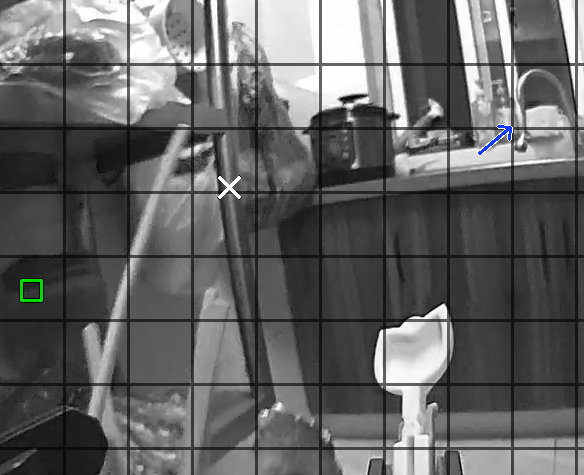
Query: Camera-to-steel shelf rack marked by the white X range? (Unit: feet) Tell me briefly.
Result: It's about 2.6 feet away.
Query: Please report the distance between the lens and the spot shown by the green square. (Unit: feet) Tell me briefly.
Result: 2.4 feet or so.
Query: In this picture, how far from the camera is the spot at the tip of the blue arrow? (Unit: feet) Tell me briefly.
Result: It's about 6.0 feet away.
